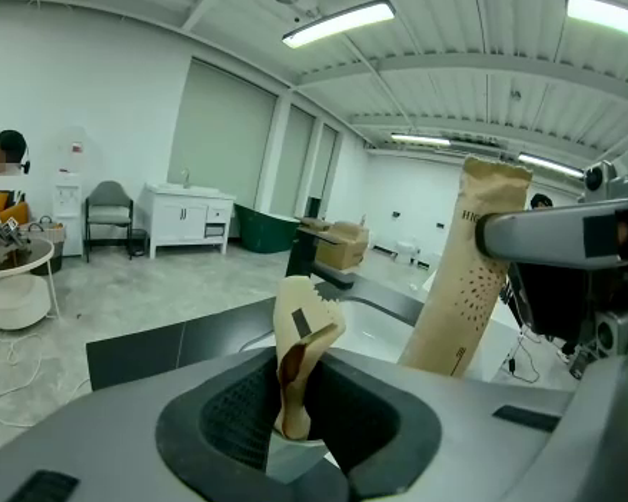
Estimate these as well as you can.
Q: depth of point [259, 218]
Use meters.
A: 3.19
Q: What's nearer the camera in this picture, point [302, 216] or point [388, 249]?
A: point [302, 216]
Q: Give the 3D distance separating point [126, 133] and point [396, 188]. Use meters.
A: 5.76
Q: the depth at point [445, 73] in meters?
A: 2.25
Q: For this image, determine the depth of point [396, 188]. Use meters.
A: 5.50
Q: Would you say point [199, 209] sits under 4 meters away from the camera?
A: yes
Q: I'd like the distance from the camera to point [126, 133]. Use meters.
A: 1.85
